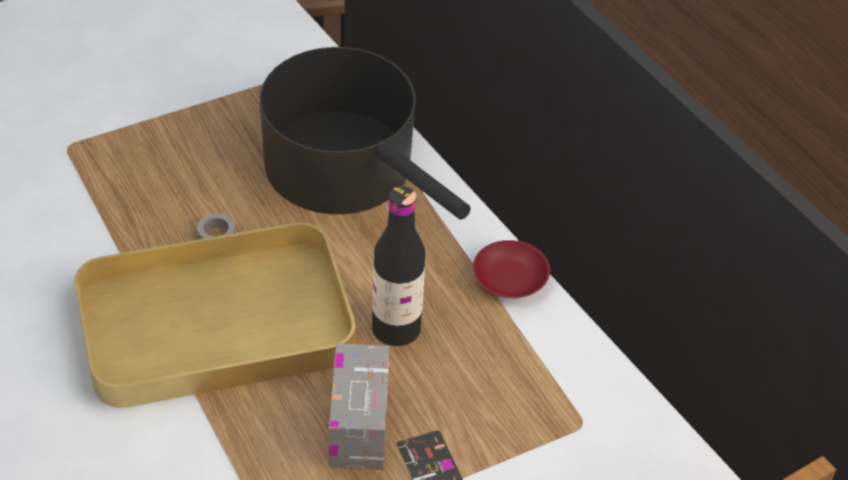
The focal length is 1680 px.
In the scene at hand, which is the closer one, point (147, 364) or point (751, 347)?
point (147, 364)

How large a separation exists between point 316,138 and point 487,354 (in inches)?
16.65

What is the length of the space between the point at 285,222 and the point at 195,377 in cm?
29.4

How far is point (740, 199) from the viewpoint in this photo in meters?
2.100

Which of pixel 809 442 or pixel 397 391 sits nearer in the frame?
pixel 397 391

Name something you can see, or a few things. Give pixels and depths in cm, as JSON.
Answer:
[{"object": "tray", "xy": [212, 314], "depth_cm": 204.5}, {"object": "bottle", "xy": [398, 273], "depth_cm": 192.9}]

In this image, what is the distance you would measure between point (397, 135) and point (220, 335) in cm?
33.7

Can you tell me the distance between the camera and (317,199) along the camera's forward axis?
7.060 feet

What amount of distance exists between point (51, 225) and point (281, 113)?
33.9 centimetres

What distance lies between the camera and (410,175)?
2051 mm

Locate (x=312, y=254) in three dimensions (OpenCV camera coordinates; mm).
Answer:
(-141, 18, 2118)

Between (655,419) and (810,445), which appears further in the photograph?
(810,445)

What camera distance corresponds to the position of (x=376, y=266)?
1944 millimetres

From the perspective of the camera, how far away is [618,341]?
2513 mm

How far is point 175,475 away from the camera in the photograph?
6.201 ft

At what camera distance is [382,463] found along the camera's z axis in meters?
1.894

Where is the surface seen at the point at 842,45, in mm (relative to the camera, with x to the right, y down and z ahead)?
(905, -421, 3634)

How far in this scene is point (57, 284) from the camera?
6.801 feet
